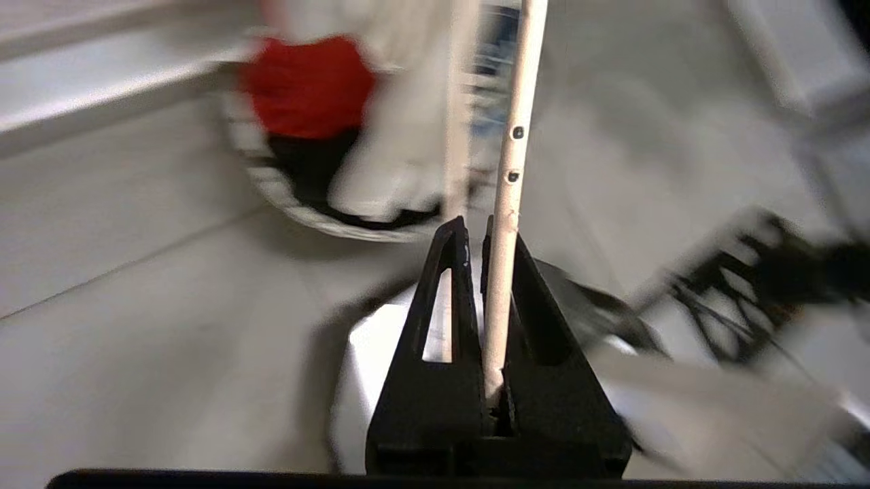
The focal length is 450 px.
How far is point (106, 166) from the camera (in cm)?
75.3
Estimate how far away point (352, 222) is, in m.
0.567
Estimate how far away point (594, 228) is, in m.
1.017
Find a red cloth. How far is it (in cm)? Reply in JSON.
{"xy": [306, 82], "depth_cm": 54.3}
